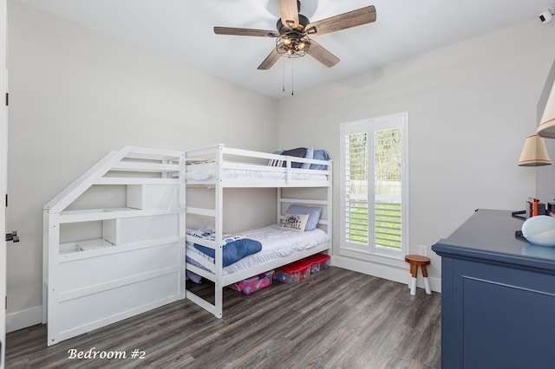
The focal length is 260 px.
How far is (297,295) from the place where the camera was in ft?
8.78

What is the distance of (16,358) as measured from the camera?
1.70 m

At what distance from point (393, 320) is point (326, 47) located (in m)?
2.65

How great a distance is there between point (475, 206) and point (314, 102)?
7.78 feet

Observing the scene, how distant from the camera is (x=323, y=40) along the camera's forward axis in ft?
8.38

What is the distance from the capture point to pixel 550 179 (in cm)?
179

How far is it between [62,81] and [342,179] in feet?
10.3

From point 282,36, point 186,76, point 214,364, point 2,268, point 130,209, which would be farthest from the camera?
point 186,76

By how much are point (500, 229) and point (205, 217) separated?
2.85m

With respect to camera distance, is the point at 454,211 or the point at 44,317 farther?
the point at 454,211

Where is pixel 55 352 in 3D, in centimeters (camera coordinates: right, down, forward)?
(-150, 114, 177)

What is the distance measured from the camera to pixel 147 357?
5.64ft

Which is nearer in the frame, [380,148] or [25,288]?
[25,288]

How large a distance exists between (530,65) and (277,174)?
8.21ft

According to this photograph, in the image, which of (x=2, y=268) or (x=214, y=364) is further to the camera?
(x=214, y=364)

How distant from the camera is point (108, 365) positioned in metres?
1.65

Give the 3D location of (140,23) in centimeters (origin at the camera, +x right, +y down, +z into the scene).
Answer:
(-122, -143, 232)

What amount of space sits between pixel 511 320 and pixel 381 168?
101 inches

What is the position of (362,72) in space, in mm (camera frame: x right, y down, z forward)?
(1070, -1422, 3303)

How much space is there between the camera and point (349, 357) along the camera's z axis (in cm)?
174

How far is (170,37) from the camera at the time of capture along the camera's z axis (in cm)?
254

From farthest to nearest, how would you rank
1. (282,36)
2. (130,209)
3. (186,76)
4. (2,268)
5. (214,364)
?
(186,76) → (130,209) → (282,36) → (214,364) → (2,268)

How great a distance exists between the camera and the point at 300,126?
4.02 metres
